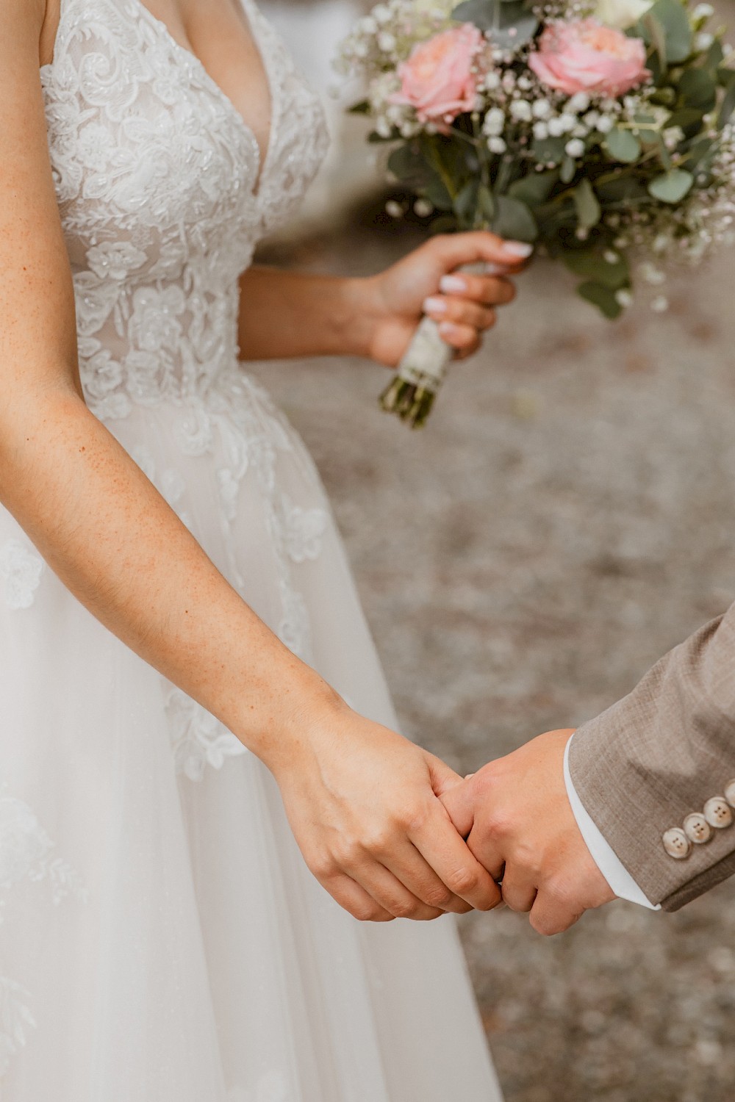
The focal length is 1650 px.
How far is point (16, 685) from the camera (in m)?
0.781
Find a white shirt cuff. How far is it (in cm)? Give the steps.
Position in the image: (602, 848)
Opposite edges: (564, 751), (653, 909)
Span in pixels = √((653 − 564)² + (909 − 751)²) = 181 px
Real span ≈ 8.4 cm
Distance from the camera = focal length × real span / span in pixels = 1650 × 8.4 / 181 = 76.6 cm
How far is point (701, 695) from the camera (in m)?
0.720
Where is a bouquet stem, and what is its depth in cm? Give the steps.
Position in the image: (422, 369)
Opposite edges: (400, 418), (472, 264)
Span in pixels = √((472 − 400)² + (418 − 264)²) = 170 px
Real span ≈ 10.8 cm
Distance from the camera = focal length × real span / span in pixels = 1650 × 10.8 / 170 = 104.8 cm
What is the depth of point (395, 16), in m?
1.025
